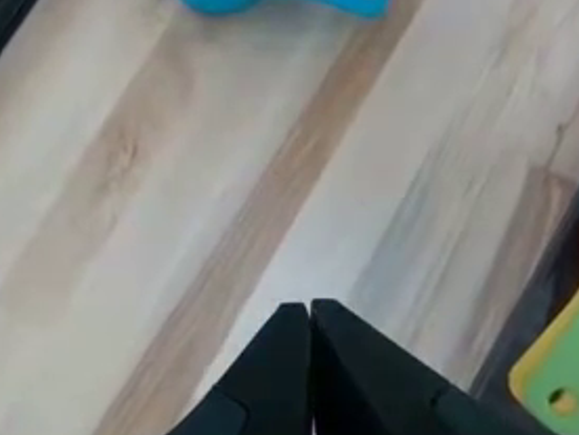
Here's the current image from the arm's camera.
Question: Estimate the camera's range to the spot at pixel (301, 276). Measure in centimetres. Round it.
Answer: Around 35 centimetres.

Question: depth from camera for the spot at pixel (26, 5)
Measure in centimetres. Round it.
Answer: Around 43 centimetres.

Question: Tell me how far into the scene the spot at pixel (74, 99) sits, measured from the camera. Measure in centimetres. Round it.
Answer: Around 41 centimetres.

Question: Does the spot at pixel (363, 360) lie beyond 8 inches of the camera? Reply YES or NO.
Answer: NO.

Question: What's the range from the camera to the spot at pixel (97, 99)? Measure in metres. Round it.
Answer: Around 0.40 metres.

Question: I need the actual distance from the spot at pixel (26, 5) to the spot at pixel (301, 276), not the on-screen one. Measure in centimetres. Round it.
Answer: Around 25 centimetres.

